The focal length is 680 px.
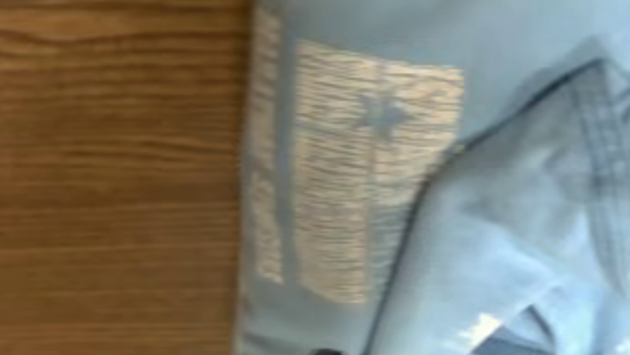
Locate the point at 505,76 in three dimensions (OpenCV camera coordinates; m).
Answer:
(0.058, -0.031, 0.202)

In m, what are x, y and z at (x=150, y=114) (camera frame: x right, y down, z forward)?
(-0.061, -0.024, 0.271)

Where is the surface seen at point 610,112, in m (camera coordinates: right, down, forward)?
(0.090, -0.020, 0.196)

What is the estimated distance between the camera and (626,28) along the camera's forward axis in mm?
198

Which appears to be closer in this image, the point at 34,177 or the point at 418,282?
the point at 418,282

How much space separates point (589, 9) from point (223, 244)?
172mm

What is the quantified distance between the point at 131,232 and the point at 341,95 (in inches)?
5.01

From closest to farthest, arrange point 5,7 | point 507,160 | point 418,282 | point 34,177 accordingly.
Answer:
point 507,160
point 418,282
point 5,7
point 34,177

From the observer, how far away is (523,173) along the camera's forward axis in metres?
0.205

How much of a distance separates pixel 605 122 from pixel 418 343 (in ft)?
0.338

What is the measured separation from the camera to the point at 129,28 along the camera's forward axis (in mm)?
258

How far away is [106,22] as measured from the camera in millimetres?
258

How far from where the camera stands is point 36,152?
285mm

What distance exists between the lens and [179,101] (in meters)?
0.267

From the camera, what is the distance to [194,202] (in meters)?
0.285

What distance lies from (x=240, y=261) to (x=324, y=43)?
11.4 cm

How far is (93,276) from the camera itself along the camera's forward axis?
12.07 inches

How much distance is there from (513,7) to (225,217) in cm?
14.5

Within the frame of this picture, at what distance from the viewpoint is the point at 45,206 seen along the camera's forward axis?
295mm

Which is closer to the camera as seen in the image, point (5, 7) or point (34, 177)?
point (5, 7)

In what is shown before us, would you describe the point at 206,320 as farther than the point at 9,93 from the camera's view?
Yes

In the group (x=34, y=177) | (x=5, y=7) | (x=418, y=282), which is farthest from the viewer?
(x=34, y=177)

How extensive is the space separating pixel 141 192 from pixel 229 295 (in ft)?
0.186
